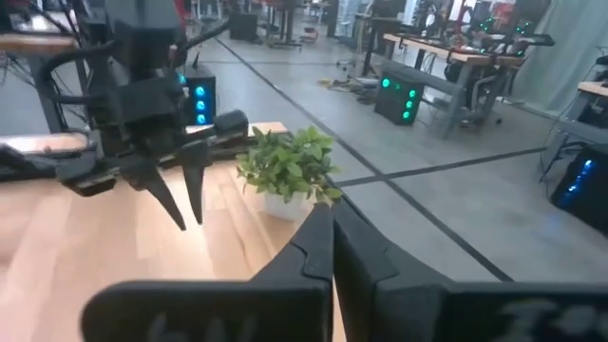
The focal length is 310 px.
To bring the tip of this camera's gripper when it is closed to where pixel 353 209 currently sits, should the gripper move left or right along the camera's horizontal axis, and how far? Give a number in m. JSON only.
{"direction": "right", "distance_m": 0.080}

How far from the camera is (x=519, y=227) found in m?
2.03

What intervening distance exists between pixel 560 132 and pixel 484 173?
670 millimetres

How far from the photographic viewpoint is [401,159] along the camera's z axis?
272.6cm

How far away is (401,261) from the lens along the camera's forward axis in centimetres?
6.6

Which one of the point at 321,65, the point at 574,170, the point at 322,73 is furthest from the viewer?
the point at 321,65

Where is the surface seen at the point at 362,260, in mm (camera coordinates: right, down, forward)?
(13, 21, 69)

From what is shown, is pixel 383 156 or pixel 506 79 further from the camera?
pixel 506 79

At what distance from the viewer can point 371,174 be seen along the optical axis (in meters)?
2.44

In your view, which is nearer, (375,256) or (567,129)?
(375,256)

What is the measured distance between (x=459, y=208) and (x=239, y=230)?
2.06 meters

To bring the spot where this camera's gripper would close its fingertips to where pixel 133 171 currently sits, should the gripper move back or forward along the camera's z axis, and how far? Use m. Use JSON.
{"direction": "forward", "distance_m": 0.181}

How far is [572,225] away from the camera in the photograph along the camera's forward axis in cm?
211.9

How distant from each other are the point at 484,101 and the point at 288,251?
400.0cm

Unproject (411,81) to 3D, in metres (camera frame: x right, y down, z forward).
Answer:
(1.166, -0.936, 3.287)

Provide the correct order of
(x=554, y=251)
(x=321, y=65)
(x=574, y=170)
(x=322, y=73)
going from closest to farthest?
(x=554, y=251) → (x=574, y=170) → (x=322, y=73) → (x=321, y=65)

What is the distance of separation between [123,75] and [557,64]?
5.05 m

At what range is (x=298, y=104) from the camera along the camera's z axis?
3.71 m

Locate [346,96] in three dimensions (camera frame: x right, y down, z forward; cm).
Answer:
(58.8, -97.9, 417.9)

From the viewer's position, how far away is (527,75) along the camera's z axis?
4.16 m

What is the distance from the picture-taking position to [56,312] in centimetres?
34.3

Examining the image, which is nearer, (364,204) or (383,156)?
(364,204)

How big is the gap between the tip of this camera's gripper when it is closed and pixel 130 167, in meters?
0.25

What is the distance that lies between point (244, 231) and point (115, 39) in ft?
1.03

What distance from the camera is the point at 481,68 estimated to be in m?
3.16

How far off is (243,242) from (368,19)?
4221 millimetres

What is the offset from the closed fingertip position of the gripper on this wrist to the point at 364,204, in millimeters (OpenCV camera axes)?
(403, 225, 1969)
